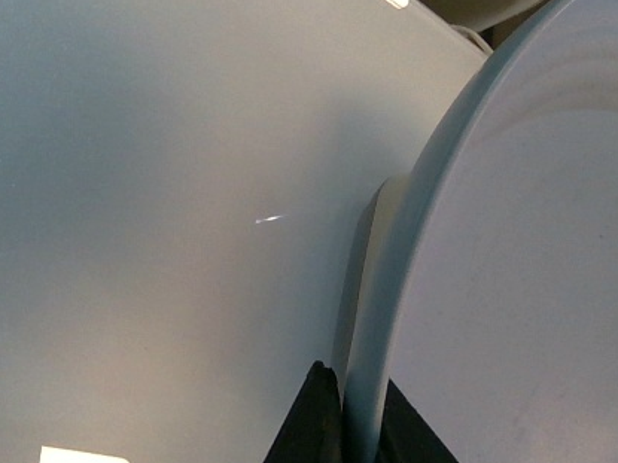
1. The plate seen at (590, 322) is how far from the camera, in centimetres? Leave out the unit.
14.6
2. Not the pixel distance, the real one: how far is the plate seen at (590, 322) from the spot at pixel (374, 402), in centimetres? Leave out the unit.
8.6
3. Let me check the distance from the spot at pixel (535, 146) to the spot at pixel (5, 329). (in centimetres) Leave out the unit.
32.3
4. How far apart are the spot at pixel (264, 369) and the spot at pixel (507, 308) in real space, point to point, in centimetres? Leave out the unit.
33.7
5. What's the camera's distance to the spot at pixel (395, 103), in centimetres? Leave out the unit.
57.6
